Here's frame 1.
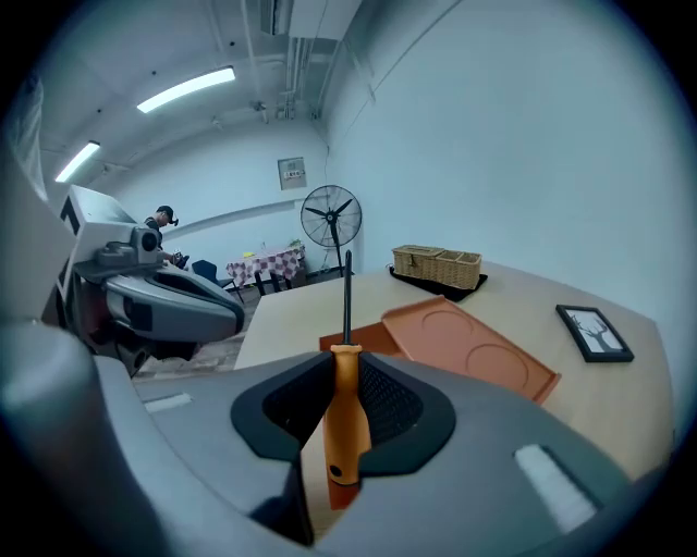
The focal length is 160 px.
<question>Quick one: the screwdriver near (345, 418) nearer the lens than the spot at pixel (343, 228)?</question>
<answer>yes</answer>
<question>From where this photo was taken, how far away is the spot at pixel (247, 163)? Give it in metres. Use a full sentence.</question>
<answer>The camera sees the spot at pixel (247, 163) at a depth of 2.36 m.</answer>
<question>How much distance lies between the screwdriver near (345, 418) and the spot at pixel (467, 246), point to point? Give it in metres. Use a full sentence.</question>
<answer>The direct distance between the screwdriver near (345, 418) and the spot at pixel (467, 246) works out to 0.93 m.</answer>
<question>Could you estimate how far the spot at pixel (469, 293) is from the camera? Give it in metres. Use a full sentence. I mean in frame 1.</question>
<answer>The estimated depth of the spot at pixel (469, 293) from the camera is 0.42 m.</answer>
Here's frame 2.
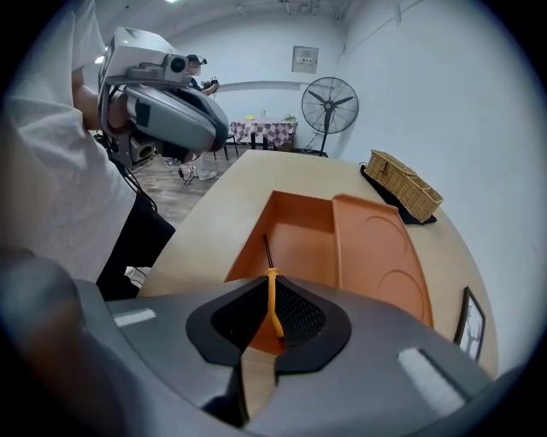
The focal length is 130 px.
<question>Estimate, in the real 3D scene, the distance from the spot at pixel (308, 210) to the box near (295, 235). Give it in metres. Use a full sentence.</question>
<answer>Measured in 3D, the distance from the spot at pixel (308, 210) to the box near (295, 235) is 0.06 m.</answer>
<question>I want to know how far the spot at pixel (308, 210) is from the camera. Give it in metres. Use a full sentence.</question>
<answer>The distance between the lens and the spot at pixel (308, 210) is 0.25 m.</answer>
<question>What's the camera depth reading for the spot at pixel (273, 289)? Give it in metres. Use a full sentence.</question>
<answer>In camera coordinates, the spot at pixel (273, 289) has a depth of 0.10 m.</answer>
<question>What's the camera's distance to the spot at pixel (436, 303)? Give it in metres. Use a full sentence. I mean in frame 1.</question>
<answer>The distance from the camera to the spot at pixel (436, 303) is 0.29 m.</answer>
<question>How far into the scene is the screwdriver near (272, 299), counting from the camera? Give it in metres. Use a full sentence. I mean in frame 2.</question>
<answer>Relative to the camera, the screwdriver near (272, 299) sits at a depth of 0.10 m.</answer>
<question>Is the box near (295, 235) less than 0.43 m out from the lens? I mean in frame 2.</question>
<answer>yes</answer>
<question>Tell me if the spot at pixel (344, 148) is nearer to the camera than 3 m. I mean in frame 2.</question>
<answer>yes</answer>
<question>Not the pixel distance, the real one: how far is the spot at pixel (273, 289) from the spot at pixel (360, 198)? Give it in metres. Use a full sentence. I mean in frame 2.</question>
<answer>Measured point to point, the spot at pixel (273, 289) and the spot at pixel (360, 198) are 0.21 m apart.</answer>
